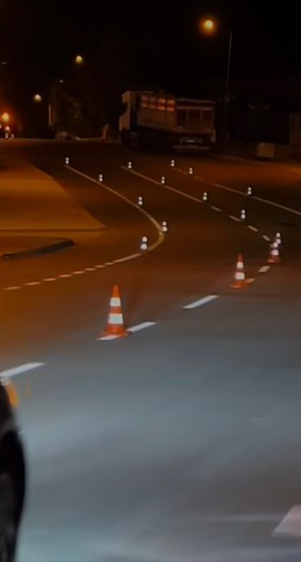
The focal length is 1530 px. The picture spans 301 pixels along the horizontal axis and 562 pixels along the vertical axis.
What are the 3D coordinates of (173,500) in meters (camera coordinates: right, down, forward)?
(0.14, 1.31, 9.17)

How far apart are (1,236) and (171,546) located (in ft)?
111

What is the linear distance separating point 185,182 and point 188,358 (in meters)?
52.6

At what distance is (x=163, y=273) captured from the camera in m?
29.9

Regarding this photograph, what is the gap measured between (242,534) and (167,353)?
8987 mm

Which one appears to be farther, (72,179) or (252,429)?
(72,179)

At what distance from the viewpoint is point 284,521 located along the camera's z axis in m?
8.63

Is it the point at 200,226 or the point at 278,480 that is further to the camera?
the point at 200,226

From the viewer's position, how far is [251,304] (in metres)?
23.6

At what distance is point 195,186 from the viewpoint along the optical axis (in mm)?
67080

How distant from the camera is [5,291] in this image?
24768mm

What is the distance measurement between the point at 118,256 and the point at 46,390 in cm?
2089

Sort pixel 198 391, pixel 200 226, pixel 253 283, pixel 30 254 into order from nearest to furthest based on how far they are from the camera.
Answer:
pixel 198 391, pixel 253 283, pixel 30 254, pixel 200 226

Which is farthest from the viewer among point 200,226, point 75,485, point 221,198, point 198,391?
point 221,198

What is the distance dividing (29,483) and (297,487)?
169cm

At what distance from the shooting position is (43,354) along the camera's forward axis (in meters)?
16.9

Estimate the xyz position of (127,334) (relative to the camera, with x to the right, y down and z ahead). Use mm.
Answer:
(-280, 668, 19028)

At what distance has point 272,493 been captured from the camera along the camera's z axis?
9.46 metres

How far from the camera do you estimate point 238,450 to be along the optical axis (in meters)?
11.0

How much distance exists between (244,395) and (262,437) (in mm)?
2394

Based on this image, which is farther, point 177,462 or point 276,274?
point 276,274

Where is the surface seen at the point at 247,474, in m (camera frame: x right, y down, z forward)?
(0.64, 1.27, 10.09)

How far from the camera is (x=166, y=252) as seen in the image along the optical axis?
36.2 m
